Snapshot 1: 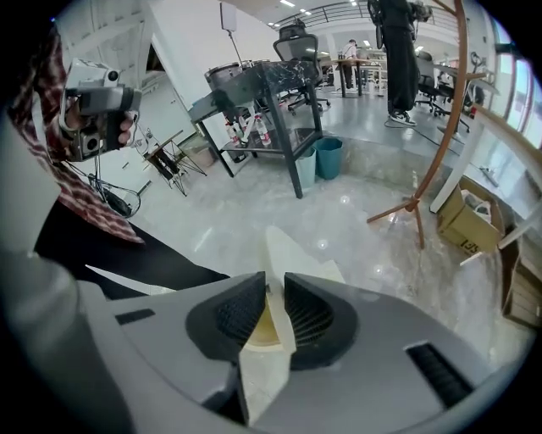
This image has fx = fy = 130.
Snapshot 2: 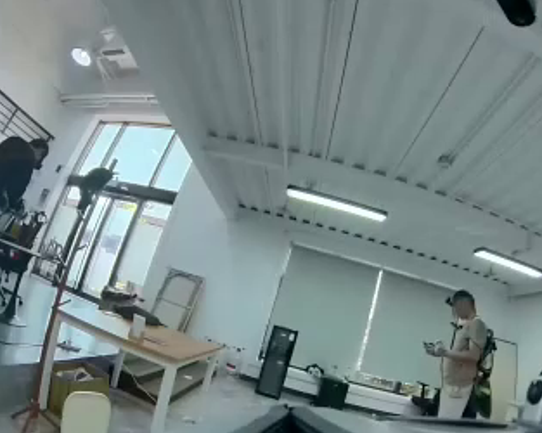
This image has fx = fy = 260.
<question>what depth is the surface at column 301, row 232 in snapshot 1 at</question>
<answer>It's about 83.3 cm away.</answer>
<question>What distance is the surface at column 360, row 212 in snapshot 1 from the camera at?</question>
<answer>Roughly 77.5 cm from the viewpoint.</answer>
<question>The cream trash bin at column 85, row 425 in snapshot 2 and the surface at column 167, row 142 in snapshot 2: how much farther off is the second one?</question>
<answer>553.5 cm behind.</answer>
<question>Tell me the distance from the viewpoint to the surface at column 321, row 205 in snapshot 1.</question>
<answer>The surface at column 321, row 205 in snapshot 1 sits about 90.8 cm away.</answer>
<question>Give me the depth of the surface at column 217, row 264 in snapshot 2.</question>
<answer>Roughly 455.8 cm from the viewpoint.</answer>
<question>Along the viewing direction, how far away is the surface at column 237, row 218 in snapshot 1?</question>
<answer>Maybe 107.7 cm.</answer>
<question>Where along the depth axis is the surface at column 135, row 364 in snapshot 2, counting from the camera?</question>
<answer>I'd say 234.3 cm.</answer>
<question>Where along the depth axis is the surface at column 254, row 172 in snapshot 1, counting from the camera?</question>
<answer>Roughly 144.0 cm.</answer>
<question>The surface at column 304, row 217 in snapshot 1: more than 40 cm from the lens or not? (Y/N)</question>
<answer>Y</answer>
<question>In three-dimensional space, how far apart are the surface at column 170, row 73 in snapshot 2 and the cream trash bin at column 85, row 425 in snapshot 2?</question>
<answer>Around 253.0 cm.</answer>
